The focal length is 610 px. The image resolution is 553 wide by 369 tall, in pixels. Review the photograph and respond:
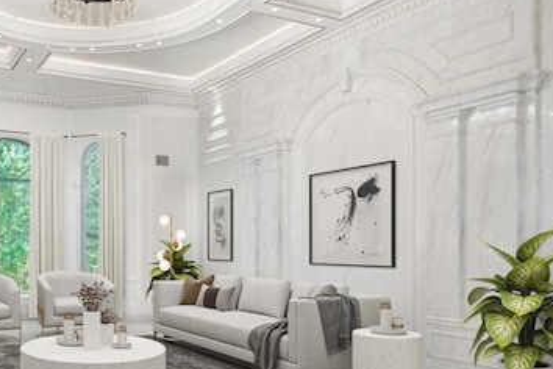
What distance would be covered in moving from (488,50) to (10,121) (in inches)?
252

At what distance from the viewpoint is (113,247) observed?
8.56 metres

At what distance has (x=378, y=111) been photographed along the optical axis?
6077 millimetres

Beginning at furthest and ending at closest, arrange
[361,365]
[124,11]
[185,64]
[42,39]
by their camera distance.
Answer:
[185,64], [42,39], [124,11], [361,365]

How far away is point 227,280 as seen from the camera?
21.5ft

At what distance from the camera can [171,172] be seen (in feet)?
29.1

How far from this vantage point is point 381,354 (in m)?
4.20

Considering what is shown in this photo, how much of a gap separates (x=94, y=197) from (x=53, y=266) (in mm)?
1262

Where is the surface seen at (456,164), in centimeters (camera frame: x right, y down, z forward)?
(143, -14, 520)

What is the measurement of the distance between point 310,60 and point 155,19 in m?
1.76

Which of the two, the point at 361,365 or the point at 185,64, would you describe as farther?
the point at 185,64

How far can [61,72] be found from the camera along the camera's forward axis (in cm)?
772

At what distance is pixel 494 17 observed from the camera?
5.07m

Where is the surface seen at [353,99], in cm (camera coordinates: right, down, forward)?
(75, -84, 636)

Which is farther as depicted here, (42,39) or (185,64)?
(185,64)

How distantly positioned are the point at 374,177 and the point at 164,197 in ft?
12.4

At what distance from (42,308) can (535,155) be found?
17.2ft

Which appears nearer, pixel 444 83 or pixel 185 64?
pixel 444 83

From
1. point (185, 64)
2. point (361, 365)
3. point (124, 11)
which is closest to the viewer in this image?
point (361, 365)

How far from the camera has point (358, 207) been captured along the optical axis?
6158 mm

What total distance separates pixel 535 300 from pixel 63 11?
162 inches

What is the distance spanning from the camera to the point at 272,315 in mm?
5779

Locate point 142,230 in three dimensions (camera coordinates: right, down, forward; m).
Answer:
(-1.94, 0.67, 8.65)
